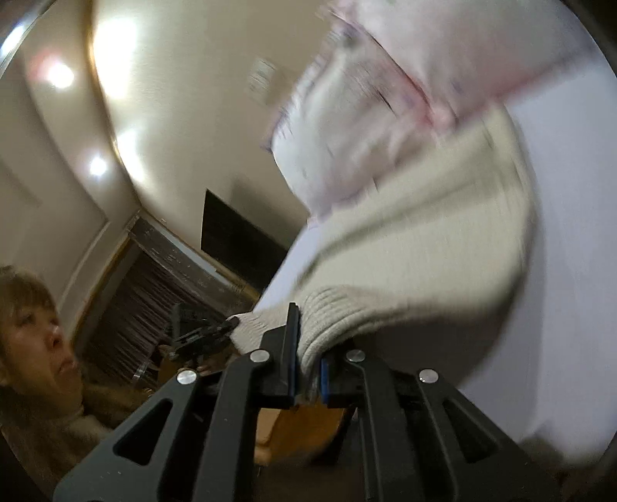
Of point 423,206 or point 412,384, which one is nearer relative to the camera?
point 412,384

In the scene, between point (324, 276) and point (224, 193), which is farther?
point (224, 193)

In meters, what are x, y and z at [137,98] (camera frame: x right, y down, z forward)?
(-0.994, -0.942, 0.887)

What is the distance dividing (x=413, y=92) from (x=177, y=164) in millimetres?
1492

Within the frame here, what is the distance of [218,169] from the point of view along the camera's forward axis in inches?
45.49

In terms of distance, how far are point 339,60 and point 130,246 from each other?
13.581 feet

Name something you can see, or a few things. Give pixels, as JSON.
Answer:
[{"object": "sheet", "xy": [571, 232]}]

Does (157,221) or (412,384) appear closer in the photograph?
(412,384)

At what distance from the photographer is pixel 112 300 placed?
3251 millimetres

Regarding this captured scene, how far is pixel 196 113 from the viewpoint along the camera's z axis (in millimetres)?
837

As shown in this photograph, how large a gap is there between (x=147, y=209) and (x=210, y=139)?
274.9cm

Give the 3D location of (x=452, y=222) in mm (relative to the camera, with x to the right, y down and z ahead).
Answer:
(177, -40, 236)

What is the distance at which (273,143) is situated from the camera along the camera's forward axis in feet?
2.337

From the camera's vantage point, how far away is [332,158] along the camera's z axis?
531 millimetres

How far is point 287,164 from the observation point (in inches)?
26.87

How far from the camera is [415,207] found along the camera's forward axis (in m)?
0.324

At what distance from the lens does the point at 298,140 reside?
574mm

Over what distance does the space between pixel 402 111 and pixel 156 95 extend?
3.933 ft
